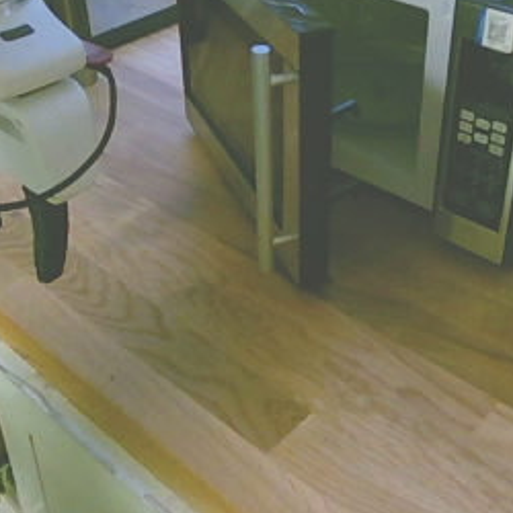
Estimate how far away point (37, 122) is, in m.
0.50
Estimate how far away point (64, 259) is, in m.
0.62
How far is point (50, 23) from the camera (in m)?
0.53
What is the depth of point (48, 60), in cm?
50.2
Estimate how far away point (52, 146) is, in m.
0.51
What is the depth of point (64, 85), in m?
0.52
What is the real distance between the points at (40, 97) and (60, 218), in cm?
11.7
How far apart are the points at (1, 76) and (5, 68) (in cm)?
0.6
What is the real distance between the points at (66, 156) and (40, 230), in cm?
8.7
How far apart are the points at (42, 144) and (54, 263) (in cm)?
13.8
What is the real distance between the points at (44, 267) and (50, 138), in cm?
13.7
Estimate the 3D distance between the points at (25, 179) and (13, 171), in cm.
1.4
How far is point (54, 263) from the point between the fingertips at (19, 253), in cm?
5.3
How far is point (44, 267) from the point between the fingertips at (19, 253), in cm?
5.4
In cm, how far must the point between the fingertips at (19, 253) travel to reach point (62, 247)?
6.0
